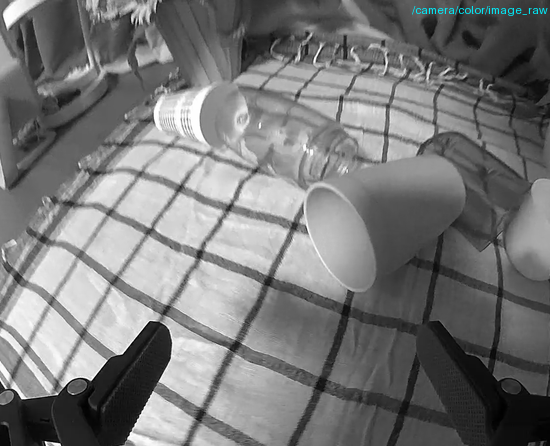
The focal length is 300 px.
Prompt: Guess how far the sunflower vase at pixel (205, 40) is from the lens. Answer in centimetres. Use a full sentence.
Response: The sunflower vase at pixel (205, 40) appears at a camera distance of 35.1 centimetres.

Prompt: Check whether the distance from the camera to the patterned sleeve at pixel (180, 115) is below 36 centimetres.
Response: Yep.

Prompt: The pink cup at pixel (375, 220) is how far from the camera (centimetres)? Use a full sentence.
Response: From the lens, the pink cup at pixel (375, 220) is about 15.1 centimetres away.

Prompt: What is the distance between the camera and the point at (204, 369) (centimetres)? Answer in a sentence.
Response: The distance between the camera and the point at (204, 369) comes out to 17.1 centimetres.

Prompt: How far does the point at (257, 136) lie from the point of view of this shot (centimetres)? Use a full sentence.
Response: The point at (257, 136) has a depth from the camera of 23.9 centimetres.

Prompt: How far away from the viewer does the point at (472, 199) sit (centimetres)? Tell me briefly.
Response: The camera depth at the point at (472, 199) is 18.5 centimetres.

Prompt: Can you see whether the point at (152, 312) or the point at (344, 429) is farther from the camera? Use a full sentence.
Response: Of the pair the point at (152, 312) and the point at (344, 429), the one farther out is the point at (152, 312).

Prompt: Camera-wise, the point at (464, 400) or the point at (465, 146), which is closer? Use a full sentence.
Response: Between the point at (464, 400) and the point at (465, 146), the one more in the foreground is the point at (464, 400).

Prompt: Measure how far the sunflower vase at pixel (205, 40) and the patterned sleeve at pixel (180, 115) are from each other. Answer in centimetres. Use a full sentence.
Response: As the crow flies, the sunflower vase at pixel (205, 40) to the patterned sleeve at pixel (180, 115) is 15.8 centimetres.

